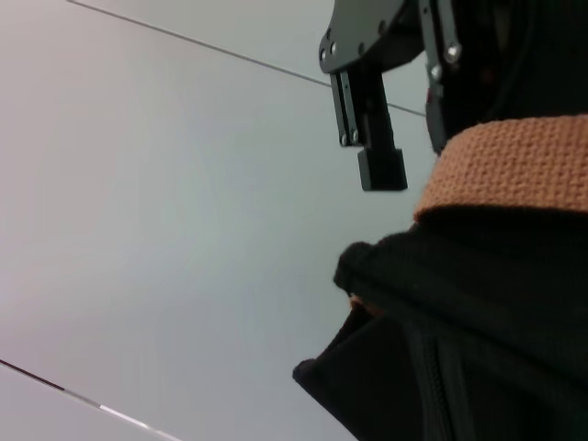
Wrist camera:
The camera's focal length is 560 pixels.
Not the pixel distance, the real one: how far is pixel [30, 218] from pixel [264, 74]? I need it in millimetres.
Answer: 260
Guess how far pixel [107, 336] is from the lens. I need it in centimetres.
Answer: 49.3
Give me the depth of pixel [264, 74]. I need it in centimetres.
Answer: 55.9
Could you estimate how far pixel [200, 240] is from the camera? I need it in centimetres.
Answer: 51.2
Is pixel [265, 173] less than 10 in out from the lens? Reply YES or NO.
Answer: NO.
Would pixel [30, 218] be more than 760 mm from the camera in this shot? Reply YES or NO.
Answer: NO.
